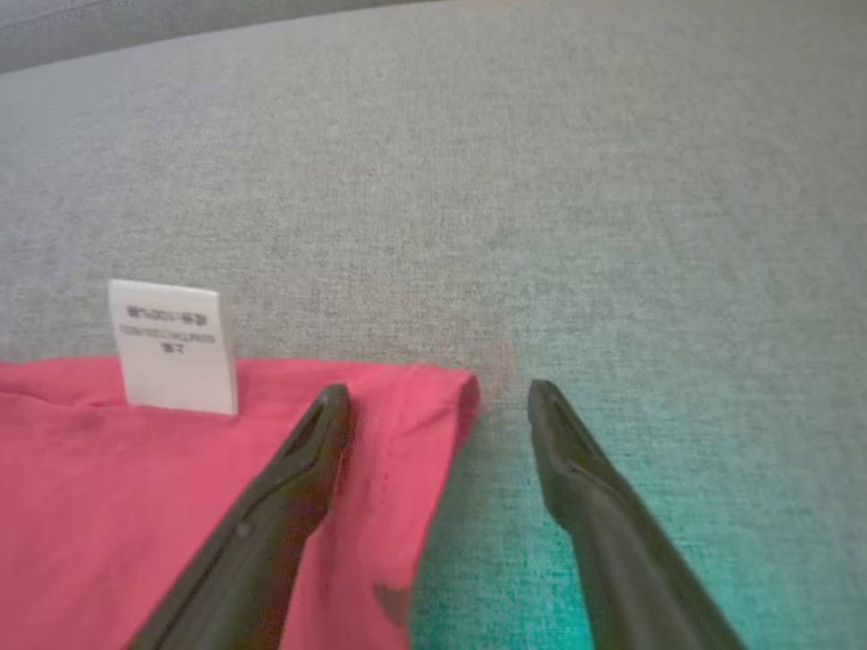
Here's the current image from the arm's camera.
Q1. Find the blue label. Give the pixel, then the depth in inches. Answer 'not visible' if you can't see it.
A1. not visible

